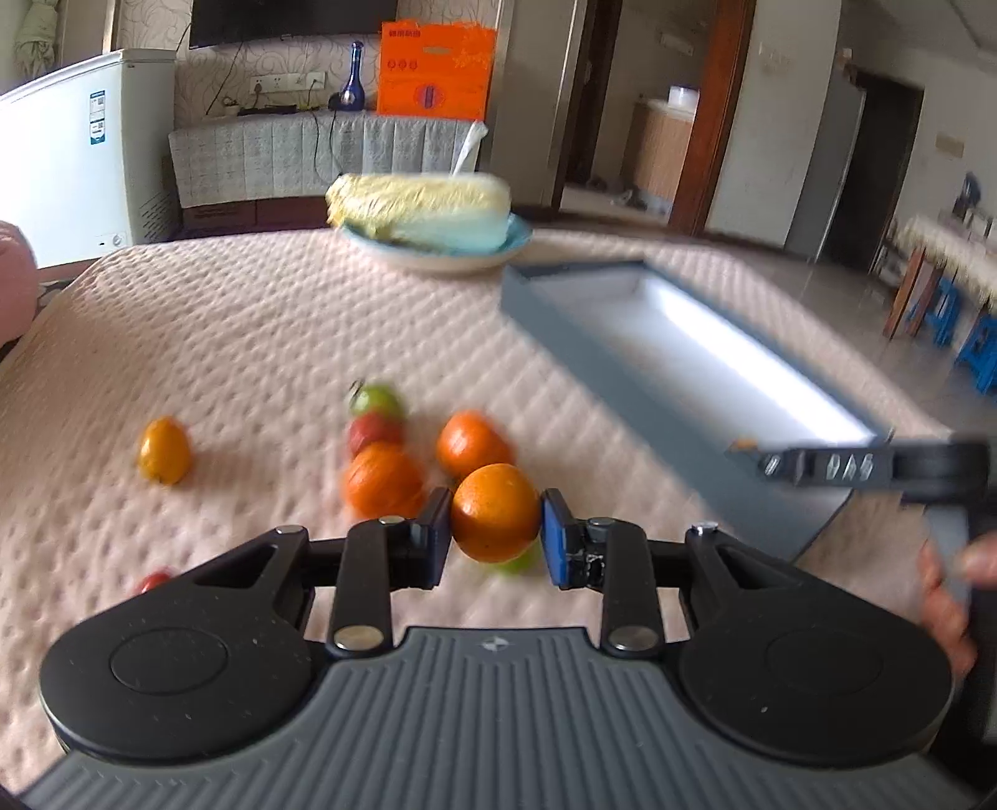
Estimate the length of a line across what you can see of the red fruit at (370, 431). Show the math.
True size ≈ 3.0 cm
Edge pixels: (347, 438), (402, 423)
Apparent size = √((402 - 347)² + (438 - 423)²) = 57 px
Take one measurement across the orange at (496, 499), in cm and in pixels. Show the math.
True size ≈ 3.1 cm
Edge pixels: (496, 464), (496, 562)
Apparent size = 562 - 464 = 98 px
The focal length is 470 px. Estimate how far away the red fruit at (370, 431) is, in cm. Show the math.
Distance from the camera = focal length · true size / apparent size = 470 · 3.0 / 57 = 24.7 cm
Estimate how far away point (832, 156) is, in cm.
232.1
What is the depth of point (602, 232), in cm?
234.5
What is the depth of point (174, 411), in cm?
24.3
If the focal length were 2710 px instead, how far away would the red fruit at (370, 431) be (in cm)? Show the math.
Distance from the camera = focal length · true size / apparent size = 2710 · 3.0 / 57 = 142.6 cm
